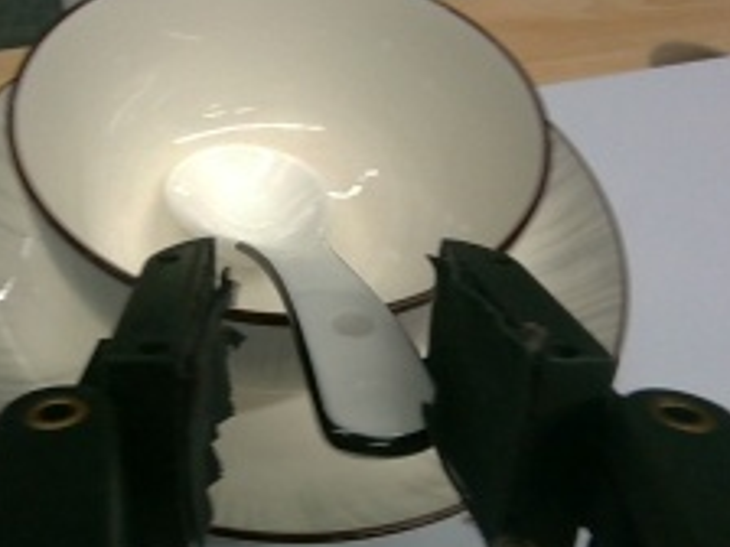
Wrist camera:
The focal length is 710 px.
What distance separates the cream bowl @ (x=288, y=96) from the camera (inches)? Roughly 7.7 inches.
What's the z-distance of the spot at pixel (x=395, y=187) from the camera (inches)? It's 7.6 inches away.
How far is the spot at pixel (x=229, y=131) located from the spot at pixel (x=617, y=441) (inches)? Roughly 5.8 inches in a straight line.
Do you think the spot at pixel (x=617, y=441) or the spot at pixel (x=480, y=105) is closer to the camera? Closer: the spot at pixel (x=617, y=441)
